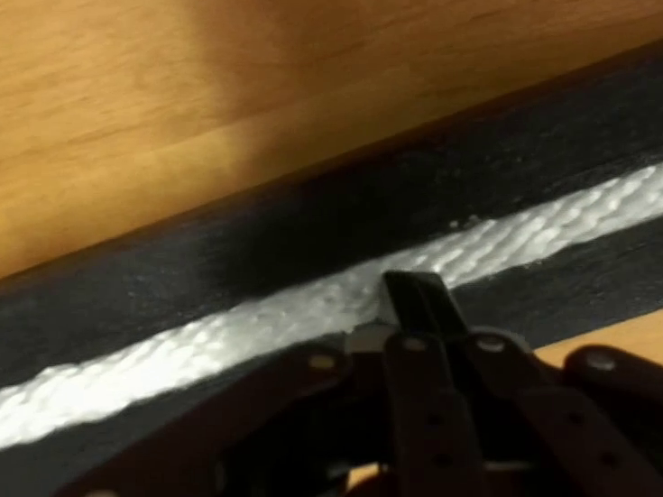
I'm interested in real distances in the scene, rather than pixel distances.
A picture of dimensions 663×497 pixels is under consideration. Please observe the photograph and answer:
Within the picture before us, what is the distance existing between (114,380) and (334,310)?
0.065 meters

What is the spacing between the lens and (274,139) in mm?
215

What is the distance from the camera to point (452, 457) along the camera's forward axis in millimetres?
89

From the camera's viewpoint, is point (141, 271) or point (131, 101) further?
point (131, 101)

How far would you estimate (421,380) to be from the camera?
0.374 feet

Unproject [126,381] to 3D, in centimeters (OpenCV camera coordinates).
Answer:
(-5.8, 3.7, 18.3)

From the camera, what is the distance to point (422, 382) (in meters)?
0.113

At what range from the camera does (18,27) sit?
198 mm

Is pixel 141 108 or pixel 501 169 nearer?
pixel 501 169

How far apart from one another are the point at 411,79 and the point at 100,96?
9.9cm

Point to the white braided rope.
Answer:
[203, 345]

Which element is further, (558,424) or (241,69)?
(241,69)

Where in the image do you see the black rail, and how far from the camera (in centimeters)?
[620, 126], 16.8 centimeters

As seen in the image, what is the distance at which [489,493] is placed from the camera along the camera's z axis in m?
0.081

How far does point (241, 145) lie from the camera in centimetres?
21.5

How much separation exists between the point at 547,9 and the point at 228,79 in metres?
0.100

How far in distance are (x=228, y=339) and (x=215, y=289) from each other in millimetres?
15

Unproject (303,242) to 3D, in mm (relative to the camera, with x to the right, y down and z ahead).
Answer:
(-7, -2, 172)

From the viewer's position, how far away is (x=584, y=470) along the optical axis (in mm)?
88
